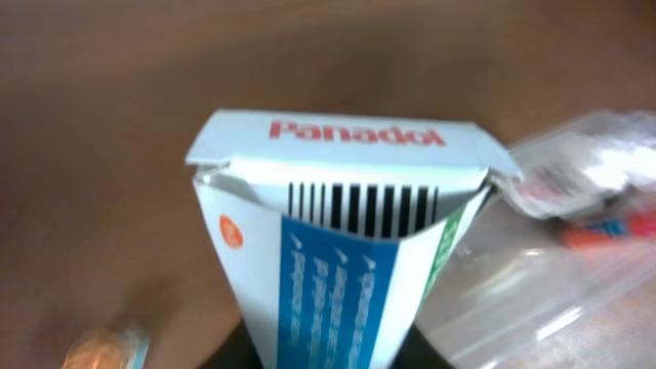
1. Camera distance of the spot at pixel (158, 138), in cm?
33.2 centimetres
2. Can you tell if the spot at pixel (135, 42) is closer to the camera than the spot at pixel (84, 265)? Answer yes or no.
No
3. Estimate the real-world distance between the spot at pixel (158, 138) and the spot at pixel (639, 200). (Unit: cm)
47.0 centimetres
